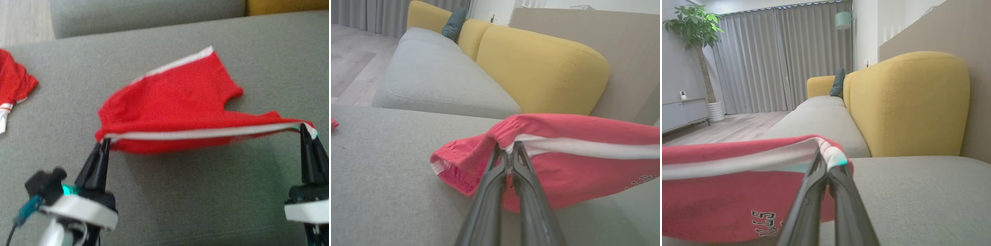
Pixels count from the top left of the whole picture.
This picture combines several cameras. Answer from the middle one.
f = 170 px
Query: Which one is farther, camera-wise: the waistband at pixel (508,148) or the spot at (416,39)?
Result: the spot at (416,39)
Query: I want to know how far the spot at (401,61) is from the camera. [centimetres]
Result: 79.6 centimetres
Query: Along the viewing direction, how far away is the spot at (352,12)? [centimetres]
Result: 275.1 centimetres
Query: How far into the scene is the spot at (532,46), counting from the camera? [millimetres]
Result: 846 millimetres
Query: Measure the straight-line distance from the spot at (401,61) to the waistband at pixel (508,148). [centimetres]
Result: 87.6 centimetres
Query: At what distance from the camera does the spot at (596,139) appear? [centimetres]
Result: 10.9 centimetres
